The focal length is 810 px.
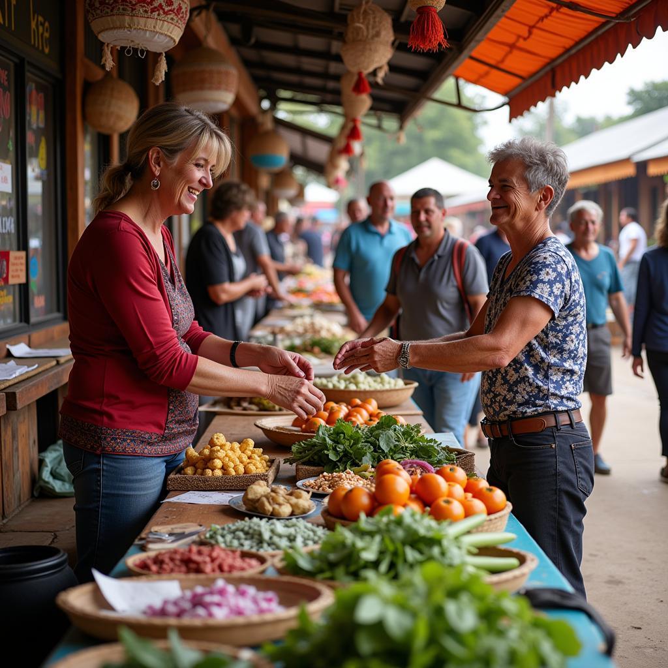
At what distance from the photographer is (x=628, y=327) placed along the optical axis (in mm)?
6695

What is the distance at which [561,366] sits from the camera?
2785 millimetres

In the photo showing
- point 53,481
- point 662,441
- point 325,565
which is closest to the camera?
point 325,565

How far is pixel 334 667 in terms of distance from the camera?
1.35m

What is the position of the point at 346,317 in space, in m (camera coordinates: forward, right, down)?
(9.14, 0.14, -0.19)

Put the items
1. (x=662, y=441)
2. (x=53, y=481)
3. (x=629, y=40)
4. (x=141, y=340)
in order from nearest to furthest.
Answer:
(x=141, y=340), (x=629, y=40), (x=53, y=481), (x=662, y=441)

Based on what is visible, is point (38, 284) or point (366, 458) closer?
point (366, 458)

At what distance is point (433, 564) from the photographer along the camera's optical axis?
1.49 metres

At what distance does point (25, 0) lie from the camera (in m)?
5.08

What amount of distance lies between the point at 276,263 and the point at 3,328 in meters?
6.79

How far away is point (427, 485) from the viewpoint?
218 cm

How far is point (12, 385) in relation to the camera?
414cm

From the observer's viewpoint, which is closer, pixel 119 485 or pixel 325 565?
pixel 325 565

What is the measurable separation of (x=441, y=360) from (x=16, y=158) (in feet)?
11.4

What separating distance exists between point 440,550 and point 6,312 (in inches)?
161

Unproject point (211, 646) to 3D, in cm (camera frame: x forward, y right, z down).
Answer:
(144, -22, 55)

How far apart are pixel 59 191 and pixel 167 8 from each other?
2.69 meters

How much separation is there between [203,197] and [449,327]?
7195mm

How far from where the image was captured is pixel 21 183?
525 centimetres

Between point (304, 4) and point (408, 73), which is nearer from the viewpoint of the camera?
point (304, 4)

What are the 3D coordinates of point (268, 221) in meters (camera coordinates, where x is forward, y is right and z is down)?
(17.92, -1.44, -2.48)

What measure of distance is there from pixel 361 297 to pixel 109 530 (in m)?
4.78

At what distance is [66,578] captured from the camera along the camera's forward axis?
2332 millimetres
